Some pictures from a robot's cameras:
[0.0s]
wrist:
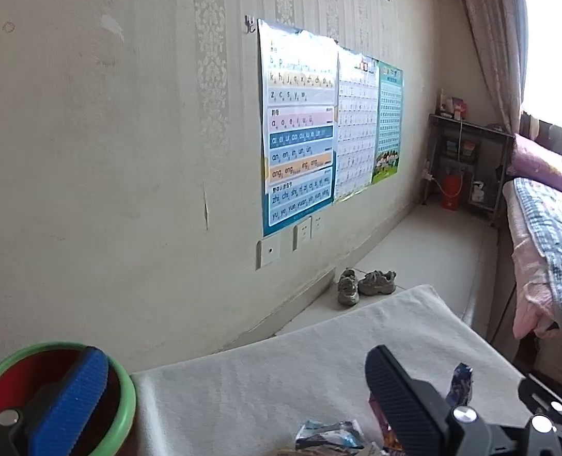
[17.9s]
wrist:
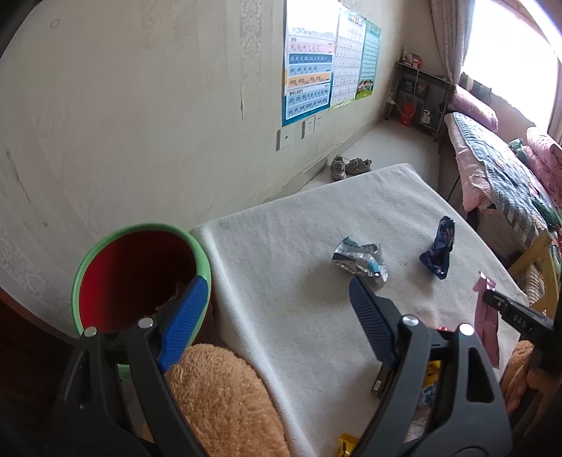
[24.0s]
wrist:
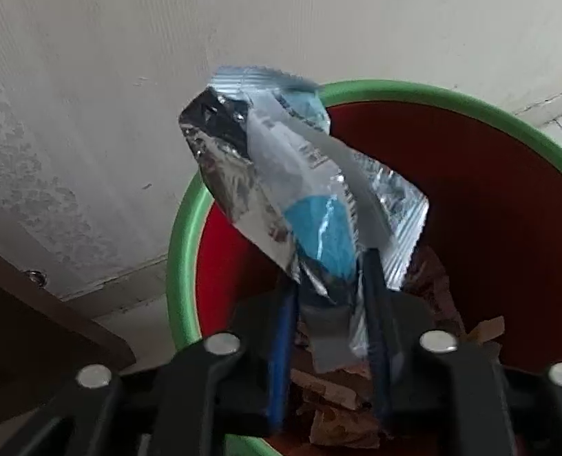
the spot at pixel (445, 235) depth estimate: 319 mm
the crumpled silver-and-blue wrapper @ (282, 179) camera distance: 101 mm
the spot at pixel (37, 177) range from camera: 371 mm
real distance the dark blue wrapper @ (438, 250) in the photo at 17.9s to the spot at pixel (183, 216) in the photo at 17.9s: 627 mm
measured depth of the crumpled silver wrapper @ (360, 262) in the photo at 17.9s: 273 mm
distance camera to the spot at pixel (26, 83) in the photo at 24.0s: 283 mm
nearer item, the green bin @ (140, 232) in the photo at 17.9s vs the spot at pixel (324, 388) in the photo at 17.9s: The spot at pixel (324, 388) in the photo at 17.9s
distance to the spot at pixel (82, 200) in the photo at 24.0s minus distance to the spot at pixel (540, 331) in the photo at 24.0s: 187 mm
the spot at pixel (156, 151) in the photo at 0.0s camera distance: 551 mm
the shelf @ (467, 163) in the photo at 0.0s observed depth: 2301 mm
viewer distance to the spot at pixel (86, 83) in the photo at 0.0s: 401 mm
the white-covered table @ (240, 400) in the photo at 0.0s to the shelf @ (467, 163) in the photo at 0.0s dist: 2654 mm
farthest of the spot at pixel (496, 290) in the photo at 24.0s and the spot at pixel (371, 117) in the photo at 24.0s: The spot at pixel (496, 290) in the photo at 24.0s
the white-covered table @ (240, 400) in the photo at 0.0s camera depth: 352 mm
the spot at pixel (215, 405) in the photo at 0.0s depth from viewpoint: 341 mm
